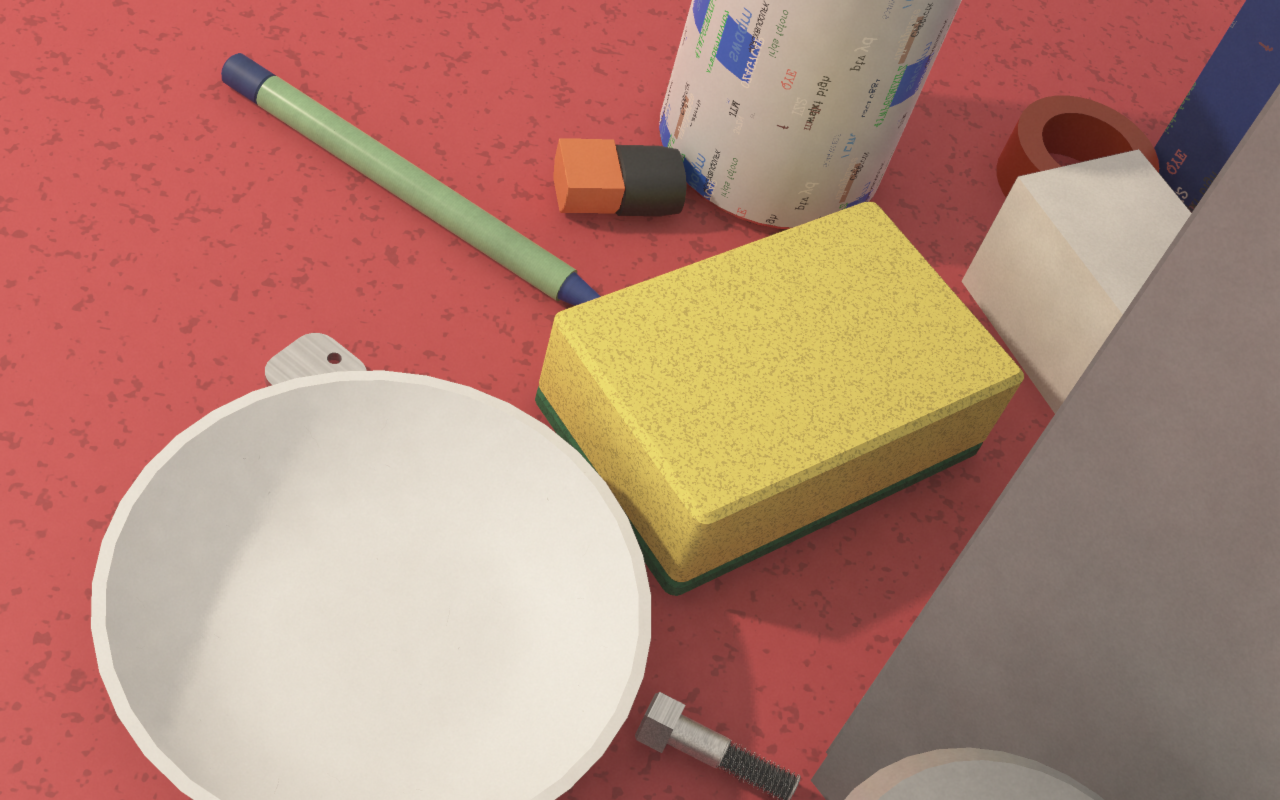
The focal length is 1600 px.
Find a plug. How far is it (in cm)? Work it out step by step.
Pixel: (618, 178)
Edges: (553, 176), (685, 179)
Size in the image = sqrt((685 - 553)^2 + (179 - 176)^2) = 132 px
Physical size: about 4.0 cm
Distance = focal length * physical size / size in the image = 1600 * 4.0 / 132 = 48.5 cm
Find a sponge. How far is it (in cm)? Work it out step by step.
Pixel: (772, 390)
Edges: (716, 255), (841, 518)
Size in the image = sqrt((841 - 716)^2 + (518 - 255)^2) = 291 px
Physical size: about 7.9 cm
Distance = focal length * physical size / size in the image = 1600 * 7.9 / 291 = 43.4 cm
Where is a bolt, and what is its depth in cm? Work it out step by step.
Pixel: (710, 747)
Edges: (645, 715), (795, 789)
Size in the image = sqrt((795 - 645)^2 + (789 - 715)^2) = 167 px
Physical size: about 3.9 cm
Distance = focal length * physical size / size in the image = 1600 * 3.9 / 167 = 37.4 cm
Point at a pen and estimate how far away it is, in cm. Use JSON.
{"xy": [407, 181], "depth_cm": 46.7}
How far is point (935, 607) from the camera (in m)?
0.319
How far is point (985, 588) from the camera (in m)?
0.304
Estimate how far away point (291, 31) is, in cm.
50.9
